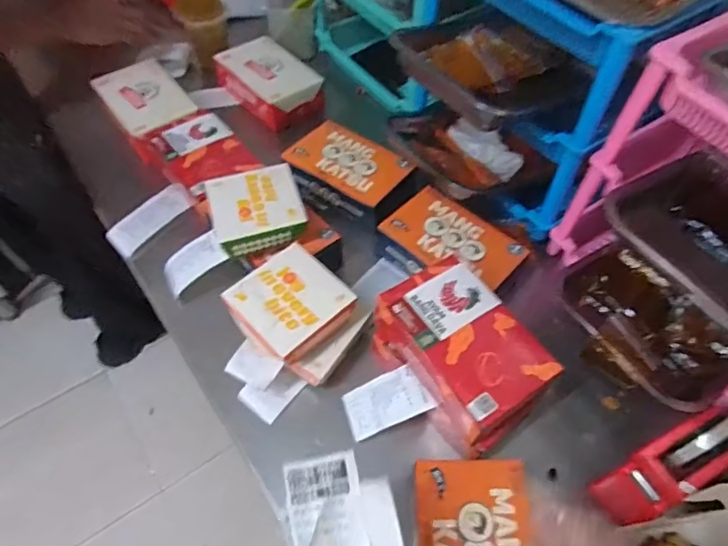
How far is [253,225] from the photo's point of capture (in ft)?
2.095

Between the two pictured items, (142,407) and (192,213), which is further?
(142,407)

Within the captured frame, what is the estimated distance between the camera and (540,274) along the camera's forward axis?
79.0 cm

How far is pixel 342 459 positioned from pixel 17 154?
1.154 meters

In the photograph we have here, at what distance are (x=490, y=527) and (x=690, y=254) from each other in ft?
1.194

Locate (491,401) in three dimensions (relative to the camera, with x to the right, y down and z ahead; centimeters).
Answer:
(12.1, 12.2, 48.4)

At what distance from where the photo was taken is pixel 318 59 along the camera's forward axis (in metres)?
1.020

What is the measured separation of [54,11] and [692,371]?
3.940 feet

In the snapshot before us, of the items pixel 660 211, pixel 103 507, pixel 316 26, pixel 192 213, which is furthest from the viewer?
pixel 103 507

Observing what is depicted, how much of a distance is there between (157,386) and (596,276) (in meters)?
1.302

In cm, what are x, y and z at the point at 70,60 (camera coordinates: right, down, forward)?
(-60.4, -43.8, 107.7)

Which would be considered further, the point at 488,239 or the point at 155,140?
the point at 155,140

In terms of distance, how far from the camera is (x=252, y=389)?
0.611 m

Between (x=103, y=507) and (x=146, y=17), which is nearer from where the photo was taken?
(x=146, y=17)

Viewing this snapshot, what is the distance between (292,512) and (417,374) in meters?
0.226

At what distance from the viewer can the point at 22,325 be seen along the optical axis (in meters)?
1.616

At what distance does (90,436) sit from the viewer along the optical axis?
4.956ft

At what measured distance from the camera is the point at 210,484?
126.4 centimetres

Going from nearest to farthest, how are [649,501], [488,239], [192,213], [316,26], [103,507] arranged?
1. [649,501]
2. [488,239]
3. [192,213]
4. [316,26]
5. [103,507]

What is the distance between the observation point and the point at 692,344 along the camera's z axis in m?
0.600

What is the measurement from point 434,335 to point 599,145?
0.300 meters

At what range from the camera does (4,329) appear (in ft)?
5.233

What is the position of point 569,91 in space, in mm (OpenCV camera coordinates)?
(280, -247, 690)
